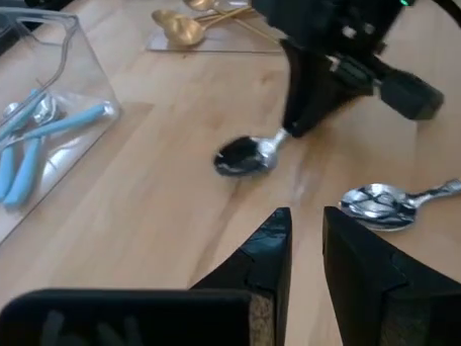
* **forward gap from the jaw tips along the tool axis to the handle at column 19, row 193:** 18.8 centimeters
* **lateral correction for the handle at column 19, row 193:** Left
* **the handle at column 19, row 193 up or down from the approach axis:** Down
